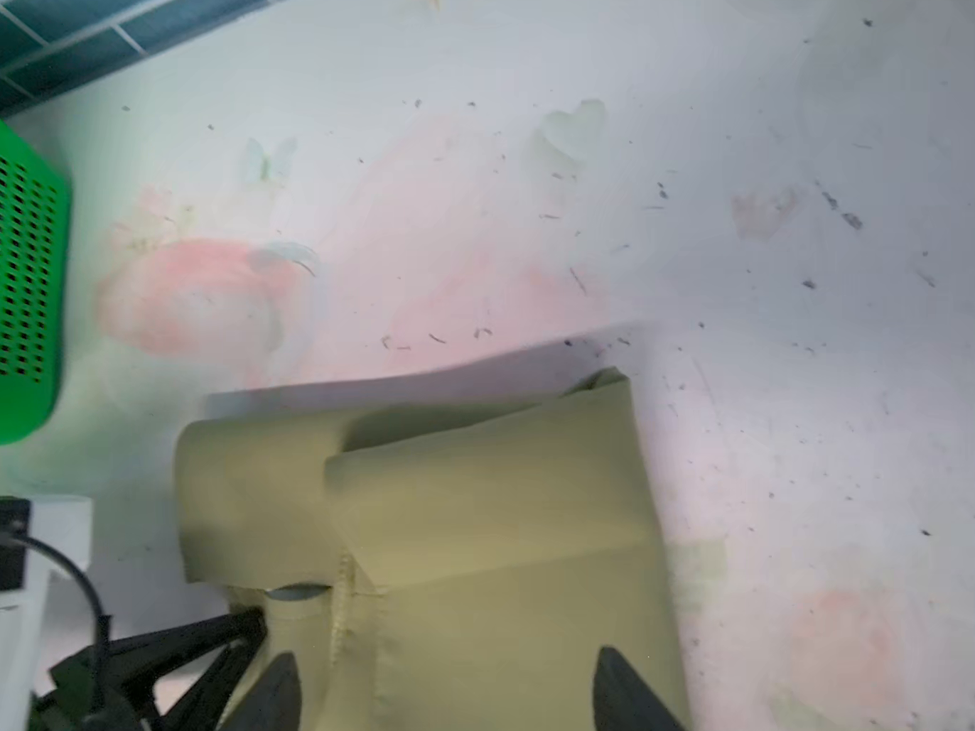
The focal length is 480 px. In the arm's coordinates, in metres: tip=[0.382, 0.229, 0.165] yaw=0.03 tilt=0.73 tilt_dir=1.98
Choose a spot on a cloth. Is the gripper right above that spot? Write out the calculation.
Cloth: at (483, 515)
Going straight down, the gripper lands at: (524, 575)
Error right in the picture ≈ -0.014 m
Error up in the picture ≈ 0.024 m
Picture right, in the arm's axes = (cos(yaw), sin(yaw)) = (cos(0.03), sin(0.03)) = (1.000, 0.030)
Picture up, in the arm's axes = (-sin(yaw), cos(yaw)) = (-0.030, 1.000)
Move = error right × picture right + error up × picture up = -0.014 × (1.000, 0.030) + 0.024 × (-0.030, 1.000) = (-0.015, 0.024) m
Target = tip + move = (0.382, 0.229) + (-0.015, 0.024) = (0.367, 0.253) m
Distance to move = √((-0.015)² + 0.024²) = 0.028 m
Lined up (within 0.02 m)? 0.028 ≥ 0.02, so no
